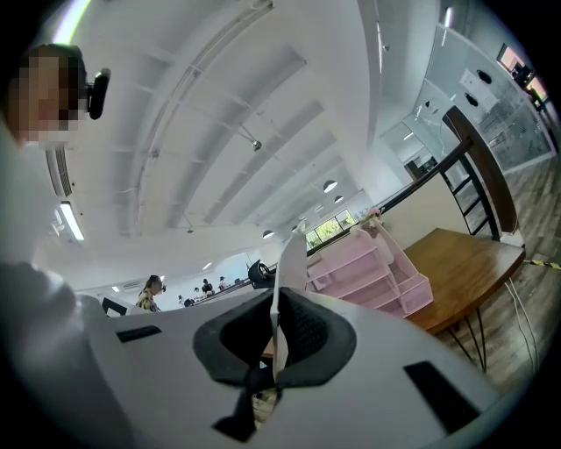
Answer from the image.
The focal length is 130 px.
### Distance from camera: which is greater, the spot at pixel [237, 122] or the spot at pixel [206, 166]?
The spot at pixel [206, 166]

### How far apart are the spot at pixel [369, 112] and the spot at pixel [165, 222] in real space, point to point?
17.8 feet

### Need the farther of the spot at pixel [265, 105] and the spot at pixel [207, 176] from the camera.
The spot at pixel [207, 176]

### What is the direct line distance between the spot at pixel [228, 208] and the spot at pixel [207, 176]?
5.6 feet

